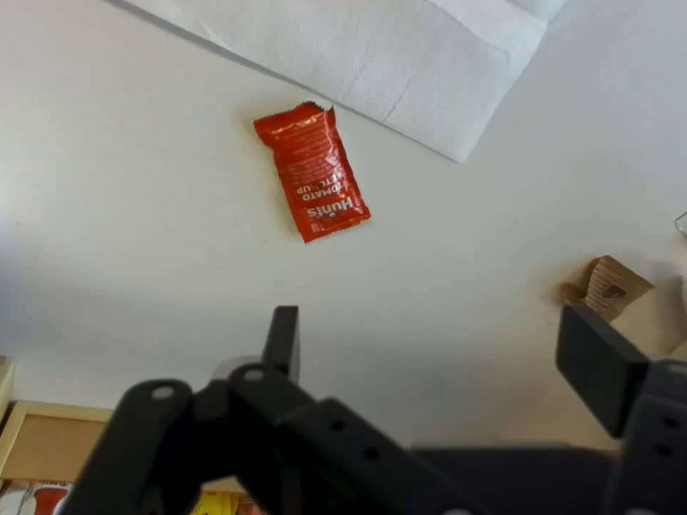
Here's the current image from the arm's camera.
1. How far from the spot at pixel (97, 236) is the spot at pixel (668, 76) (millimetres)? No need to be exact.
Roughly 296 mm in a straight line.
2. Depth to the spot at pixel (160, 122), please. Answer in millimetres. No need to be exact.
About 231 mm from the camera.
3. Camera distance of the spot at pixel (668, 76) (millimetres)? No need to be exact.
Maybe 271 mm.
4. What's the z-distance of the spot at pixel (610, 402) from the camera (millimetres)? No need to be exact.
It's about 136 mm away.
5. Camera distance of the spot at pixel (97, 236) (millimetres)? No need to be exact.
About 250 mm from the camera.
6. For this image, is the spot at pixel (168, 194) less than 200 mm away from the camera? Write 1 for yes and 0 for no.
0
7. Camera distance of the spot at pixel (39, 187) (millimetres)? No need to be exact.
234 mm, roughly.
